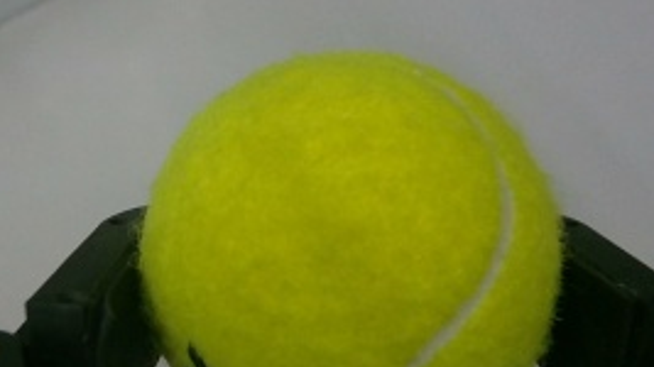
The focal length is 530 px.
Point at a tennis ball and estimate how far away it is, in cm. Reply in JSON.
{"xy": [349, 260], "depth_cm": 6.2}
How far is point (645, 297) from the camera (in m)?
0.069
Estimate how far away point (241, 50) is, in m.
0.204
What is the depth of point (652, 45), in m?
0.199
